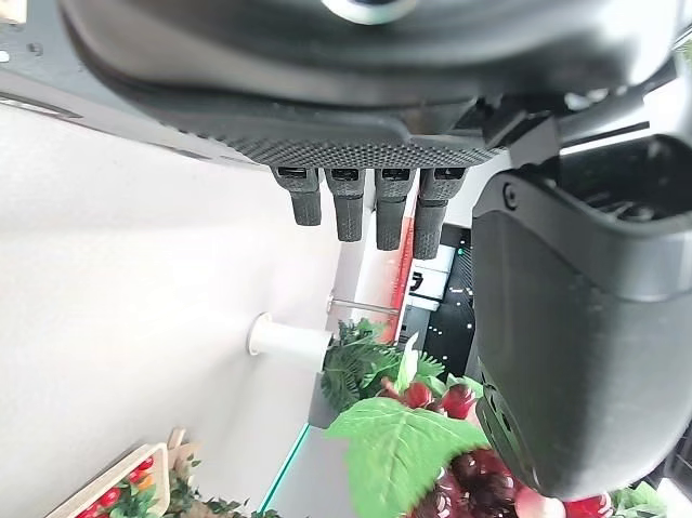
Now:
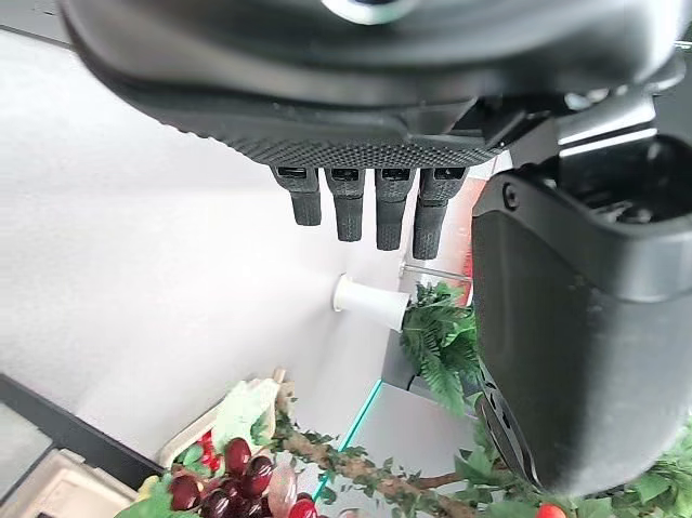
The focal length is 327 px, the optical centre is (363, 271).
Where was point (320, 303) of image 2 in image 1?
[233, 347]
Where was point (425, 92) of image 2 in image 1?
on the gripper
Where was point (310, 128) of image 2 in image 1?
on the gripper
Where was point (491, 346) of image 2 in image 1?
on the gripper
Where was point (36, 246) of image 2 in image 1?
out of view
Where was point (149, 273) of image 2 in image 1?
[1, 330]
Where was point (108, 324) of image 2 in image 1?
out of view
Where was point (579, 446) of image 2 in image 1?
on the gripper
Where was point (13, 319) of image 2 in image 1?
out of view
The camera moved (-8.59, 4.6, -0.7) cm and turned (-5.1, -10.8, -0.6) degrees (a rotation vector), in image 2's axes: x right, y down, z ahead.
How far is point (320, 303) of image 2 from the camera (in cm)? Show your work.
Same point in image 1: (233, 347)
Lens distortion: small
With the camera's turn undone = (233, 347) rotated by (5.1, 10.8, 0.6) degrees = (301, 313)
Shift in x = 301 - 320 = -19 px
Pixels from centre = 301 - 363 = -62 px
Depth = (focal length × move right - pixels from centre × move ahead) / shift = (327 × (-8.59) - (-62) × (-0.7)) / (-19) = (-2808.93 - 43.4) / (-19) = -2852.33 / (-19) = 150.1 cm
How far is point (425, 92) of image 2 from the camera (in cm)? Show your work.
Same point in image 1: it moves with the camera, so can't triangulate
Depth by eye ≈ 5.1 cm
